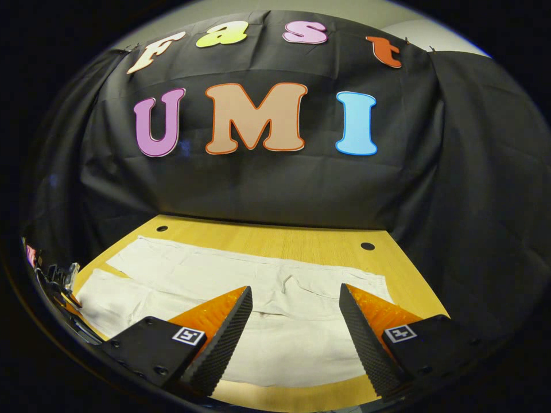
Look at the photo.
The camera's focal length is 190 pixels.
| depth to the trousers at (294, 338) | 24.9 cm |
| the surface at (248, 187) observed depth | 68.6 cm |
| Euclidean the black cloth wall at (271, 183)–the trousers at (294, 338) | 56.0 cm |
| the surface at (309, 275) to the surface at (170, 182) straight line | 67.5 cm |
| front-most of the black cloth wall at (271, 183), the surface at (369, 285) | the surface at (369, 285) |
